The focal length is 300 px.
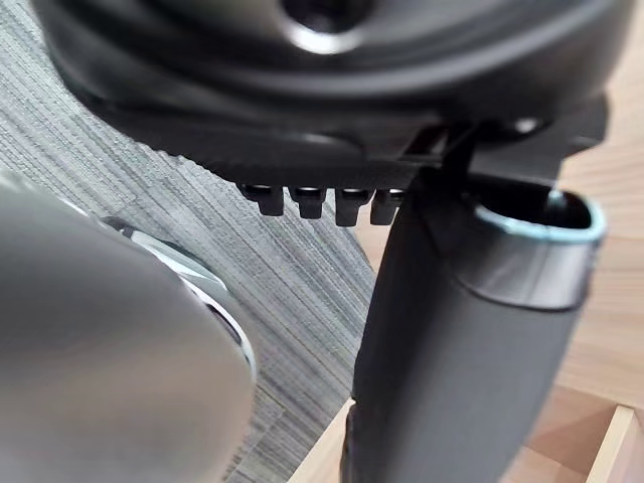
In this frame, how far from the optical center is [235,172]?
0.070 meters

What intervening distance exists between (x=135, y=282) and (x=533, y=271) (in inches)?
4.59

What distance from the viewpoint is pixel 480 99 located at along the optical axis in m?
0.042

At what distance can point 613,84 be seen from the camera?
22.0 centimetres

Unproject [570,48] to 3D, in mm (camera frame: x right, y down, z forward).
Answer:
(31, -27, 39)

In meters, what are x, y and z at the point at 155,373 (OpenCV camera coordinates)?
(-0.058, 0.038, 0.097)

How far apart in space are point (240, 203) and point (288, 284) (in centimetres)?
17.8

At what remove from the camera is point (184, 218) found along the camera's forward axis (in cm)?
51.7

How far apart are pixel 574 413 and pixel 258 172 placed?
564 millimetres

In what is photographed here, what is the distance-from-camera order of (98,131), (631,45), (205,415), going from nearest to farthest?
(205,415) < (631,45) < (98,131)

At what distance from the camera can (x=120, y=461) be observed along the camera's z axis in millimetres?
84

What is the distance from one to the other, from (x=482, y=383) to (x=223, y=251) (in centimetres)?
54.6

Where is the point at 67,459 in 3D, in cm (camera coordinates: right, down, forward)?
(-6.7, 5.0, 7.3)

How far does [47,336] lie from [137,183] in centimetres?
50.1

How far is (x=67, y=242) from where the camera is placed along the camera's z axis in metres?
0.095

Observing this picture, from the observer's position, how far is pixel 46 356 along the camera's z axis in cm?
7.1

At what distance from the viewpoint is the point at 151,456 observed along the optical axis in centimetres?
9.3

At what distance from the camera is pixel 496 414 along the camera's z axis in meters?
0.050

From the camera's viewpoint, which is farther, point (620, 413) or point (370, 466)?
point (620, 413)

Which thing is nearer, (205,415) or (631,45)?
(205,415)

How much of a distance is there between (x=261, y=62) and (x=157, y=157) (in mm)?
556

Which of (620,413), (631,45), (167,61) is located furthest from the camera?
(620,413)

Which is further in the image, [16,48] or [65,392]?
[16,48]
